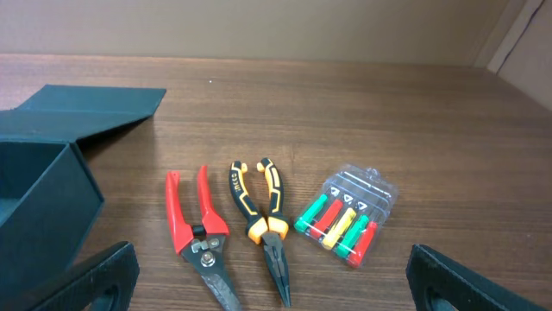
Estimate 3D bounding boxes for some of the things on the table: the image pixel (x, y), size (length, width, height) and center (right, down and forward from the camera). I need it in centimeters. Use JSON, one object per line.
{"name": "yellow and black pliers", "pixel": [271, 231], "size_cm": [14.8, 5.3, 2.2], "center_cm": [-0.6, 6.4, 27.4]}
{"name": "clear plastic screwdriver case", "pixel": [348, 212], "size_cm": [11.5, 7.1, 1.8], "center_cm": [7.8, 5.5, 29.5]}

